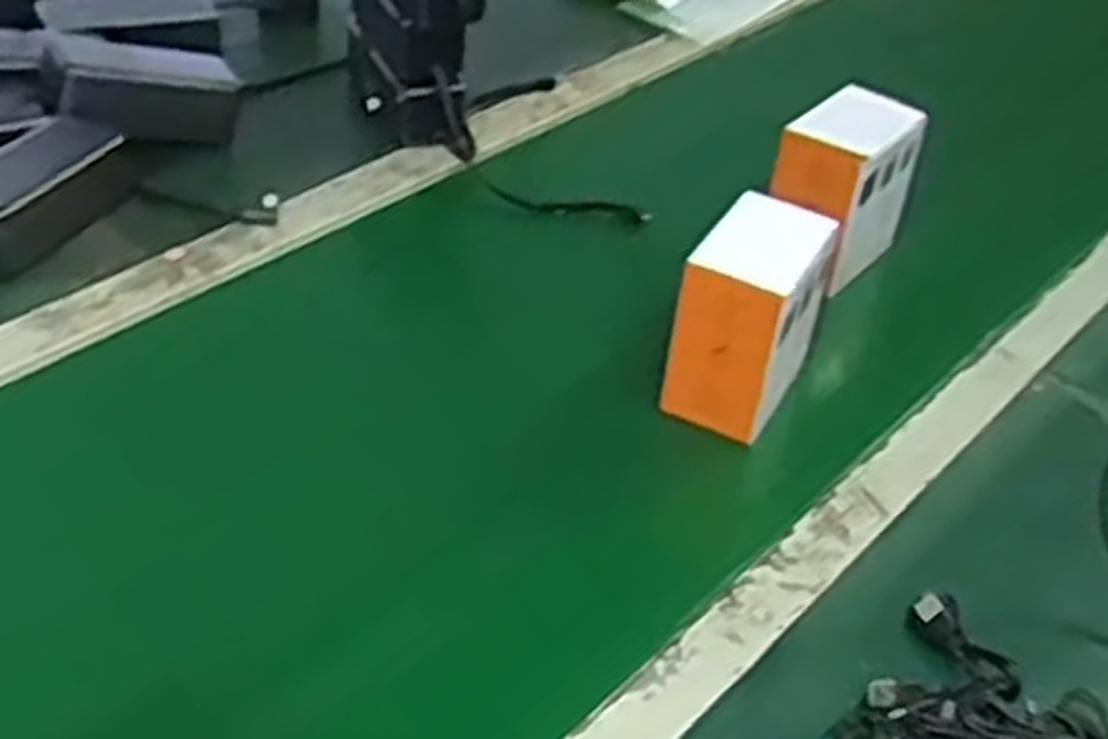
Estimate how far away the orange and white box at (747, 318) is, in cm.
86.9
